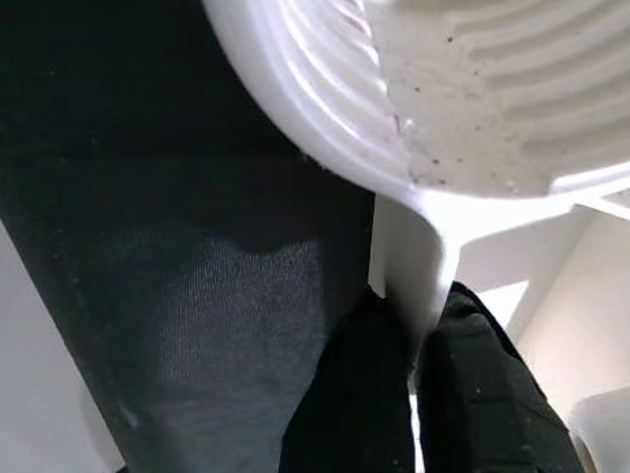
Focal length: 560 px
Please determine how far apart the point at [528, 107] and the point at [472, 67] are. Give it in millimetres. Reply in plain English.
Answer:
Between the point at [528, 107] and the point at [472, 67], the distance is 13 mm.
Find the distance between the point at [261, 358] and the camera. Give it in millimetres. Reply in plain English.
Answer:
From the lens, the point at [261, 358] is about 147 mm away.
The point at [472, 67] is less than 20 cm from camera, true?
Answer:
yes
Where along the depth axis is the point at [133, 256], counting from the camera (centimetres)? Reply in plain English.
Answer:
The estimated depth of the point at [133, 256] from the camera is 11.6 cm.
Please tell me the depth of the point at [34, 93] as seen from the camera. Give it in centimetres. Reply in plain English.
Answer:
Relative to the camera, the point at [34, 93] sits at a depth of 9.0 cm.
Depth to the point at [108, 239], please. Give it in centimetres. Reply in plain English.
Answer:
Relative to the camera, the point at [108, 239] sits at a depth of 11.2 cm.
